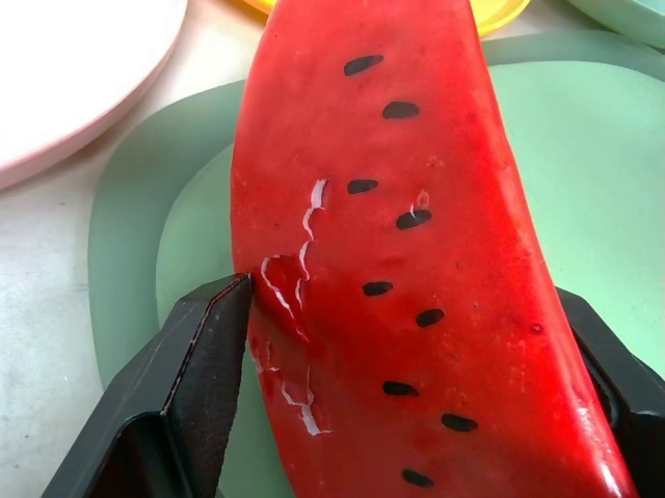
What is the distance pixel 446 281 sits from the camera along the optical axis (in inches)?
2.47

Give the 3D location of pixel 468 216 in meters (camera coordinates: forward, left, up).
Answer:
(0.060, -0.020, 0.005)

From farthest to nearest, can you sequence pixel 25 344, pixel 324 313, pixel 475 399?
pixel 25 344 > pixel 324 313 > pixel 475 399

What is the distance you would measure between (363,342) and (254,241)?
4.0 centimetres

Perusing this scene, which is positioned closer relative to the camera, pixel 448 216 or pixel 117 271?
pixel 448 216

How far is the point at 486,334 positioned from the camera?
0.059 m

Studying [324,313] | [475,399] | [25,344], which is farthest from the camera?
[25,344]

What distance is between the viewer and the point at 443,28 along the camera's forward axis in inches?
2.52

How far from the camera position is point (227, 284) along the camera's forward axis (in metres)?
0.087

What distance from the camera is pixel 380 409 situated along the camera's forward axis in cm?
7.2

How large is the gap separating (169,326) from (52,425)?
0.057 metres

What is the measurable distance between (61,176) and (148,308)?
5.1 cm

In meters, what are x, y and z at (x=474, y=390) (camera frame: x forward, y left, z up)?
(0.060, -0.021, -0.021)

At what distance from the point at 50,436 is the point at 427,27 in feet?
0.397

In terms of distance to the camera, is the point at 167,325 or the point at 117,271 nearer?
the point at 167,325

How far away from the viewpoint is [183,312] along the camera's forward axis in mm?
74

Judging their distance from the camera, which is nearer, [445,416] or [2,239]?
[445,416]

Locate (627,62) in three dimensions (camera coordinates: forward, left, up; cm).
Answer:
(23.2, -17.0, 10.9)

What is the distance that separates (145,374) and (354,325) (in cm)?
3.5

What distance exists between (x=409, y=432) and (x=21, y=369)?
97 millimetres

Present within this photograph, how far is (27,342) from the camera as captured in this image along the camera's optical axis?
105 mm

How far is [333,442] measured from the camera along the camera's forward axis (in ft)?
0.272

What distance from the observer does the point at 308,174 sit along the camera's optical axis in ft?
0.272
